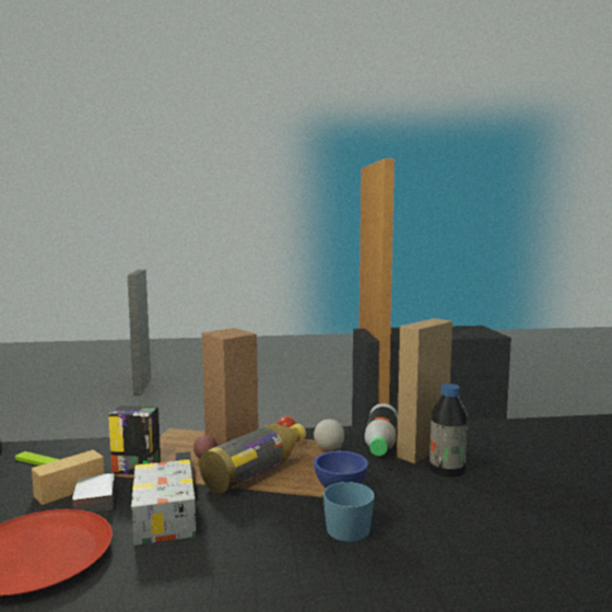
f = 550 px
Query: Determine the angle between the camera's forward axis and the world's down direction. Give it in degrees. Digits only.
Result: 81
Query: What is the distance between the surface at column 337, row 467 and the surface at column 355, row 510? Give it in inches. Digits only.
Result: 7.1
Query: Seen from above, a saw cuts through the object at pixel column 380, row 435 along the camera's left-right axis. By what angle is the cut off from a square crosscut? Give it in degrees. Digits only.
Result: 12
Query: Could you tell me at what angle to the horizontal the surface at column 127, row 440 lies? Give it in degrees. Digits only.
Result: 90
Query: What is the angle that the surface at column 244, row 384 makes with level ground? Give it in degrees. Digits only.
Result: 90
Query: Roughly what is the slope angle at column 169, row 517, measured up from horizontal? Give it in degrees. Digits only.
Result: 90
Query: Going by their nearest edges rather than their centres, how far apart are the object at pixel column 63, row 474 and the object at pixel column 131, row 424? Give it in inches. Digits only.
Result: 0.9
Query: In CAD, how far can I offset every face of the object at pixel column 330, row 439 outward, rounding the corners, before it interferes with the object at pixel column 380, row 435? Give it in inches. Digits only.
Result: 1.5
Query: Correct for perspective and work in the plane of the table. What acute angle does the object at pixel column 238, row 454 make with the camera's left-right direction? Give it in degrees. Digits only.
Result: 52
